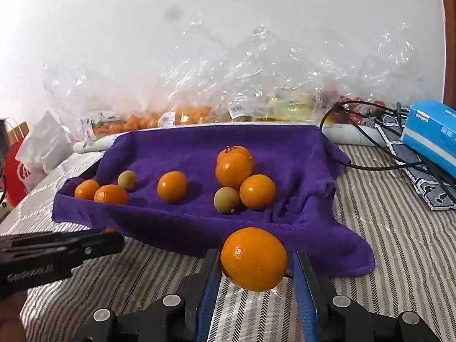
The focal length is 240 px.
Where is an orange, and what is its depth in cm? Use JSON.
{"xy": [254, 258], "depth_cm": 10.5}
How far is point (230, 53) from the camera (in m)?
0.42
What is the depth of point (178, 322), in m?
0.07
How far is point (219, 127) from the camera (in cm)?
35.0
